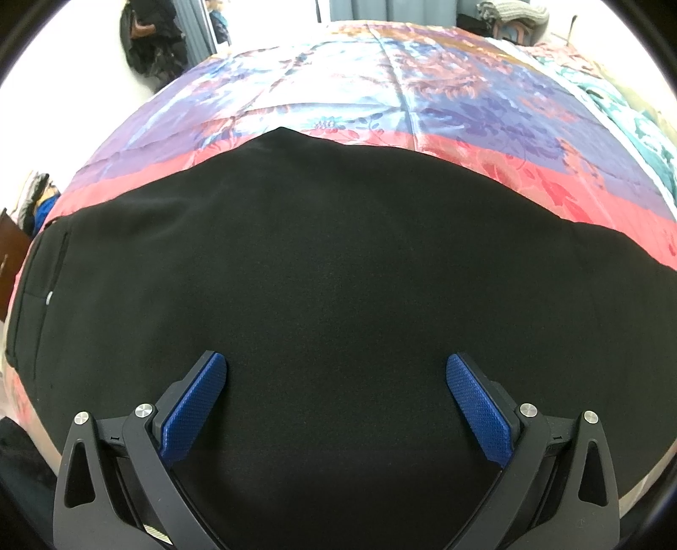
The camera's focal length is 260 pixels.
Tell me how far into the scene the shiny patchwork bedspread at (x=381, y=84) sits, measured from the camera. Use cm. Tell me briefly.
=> 27.4 centimetres or so.
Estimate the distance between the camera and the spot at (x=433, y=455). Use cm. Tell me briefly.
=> 7.5 centimetres or so.
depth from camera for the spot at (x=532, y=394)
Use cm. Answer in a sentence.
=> Its depth is about 8.0 centimetres.
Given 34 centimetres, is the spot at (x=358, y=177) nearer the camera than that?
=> yes
